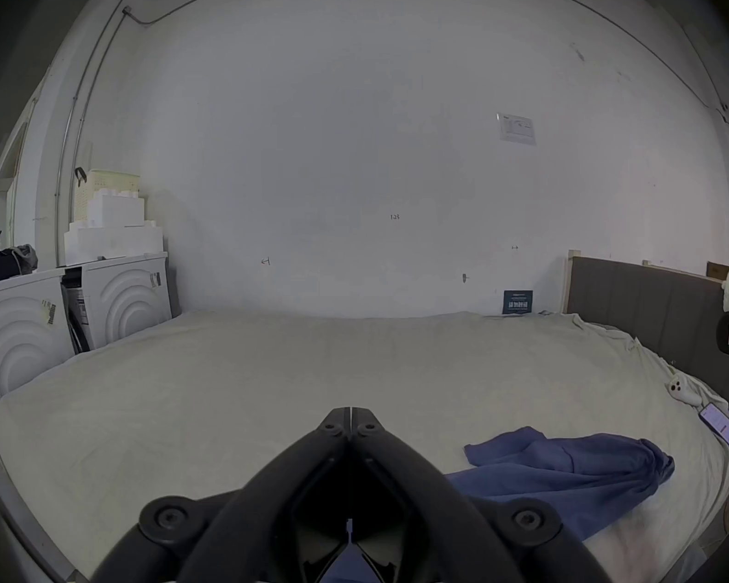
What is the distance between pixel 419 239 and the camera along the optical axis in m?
1.190

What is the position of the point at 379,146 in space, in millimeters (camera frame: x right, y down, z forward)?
(76, -690, 1117)

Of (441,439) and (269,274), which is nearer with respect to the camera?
(441,439)

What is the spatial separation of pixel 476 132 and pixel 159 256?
1.763m

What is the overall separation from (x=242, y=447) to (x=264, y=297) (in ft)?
3.297

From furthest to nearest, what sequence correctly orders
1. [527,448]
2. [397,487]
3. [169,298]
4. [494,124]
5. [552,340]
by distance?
[169,298] → [494,124] → [552,340] → [527,448] → [397,487]

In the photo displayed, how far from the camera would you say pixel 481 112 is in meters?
1.046

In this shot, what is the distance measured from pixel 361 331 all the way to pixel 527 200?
104.8 cm

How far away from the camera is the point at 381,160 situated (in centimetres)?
113.1

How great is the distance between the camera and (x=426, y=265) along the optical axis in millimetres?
1208

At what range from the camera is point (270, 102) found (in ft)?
3.555

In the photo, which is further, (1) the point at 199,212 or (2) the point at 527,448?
(1) the point at 199,212

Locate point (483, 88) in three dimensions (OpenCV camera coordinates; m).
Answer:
(0.642, -1.070, 1.012)

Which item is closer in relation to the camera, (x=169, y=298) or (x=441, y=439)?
(x=441, y=439)

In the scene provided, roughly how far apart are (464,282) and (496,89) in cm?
108.1

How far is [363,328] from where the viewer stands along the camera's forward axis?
1.019 meters

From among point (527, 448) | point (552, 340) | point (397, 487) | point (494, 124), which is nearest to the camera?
point (397, 487)

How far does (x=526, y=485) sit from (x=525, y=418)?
186 mm

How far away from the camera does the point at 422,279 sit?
4.001 ft

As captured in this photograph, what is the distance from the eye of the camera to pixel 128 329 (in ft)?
2.880

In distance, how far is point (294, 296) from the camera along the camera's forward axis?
1272mm

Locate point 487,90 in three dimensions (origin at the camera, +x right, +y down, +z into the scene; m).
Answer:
(0.661, -1.055, 1.013)

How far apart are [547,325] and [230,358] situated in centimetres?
119.9
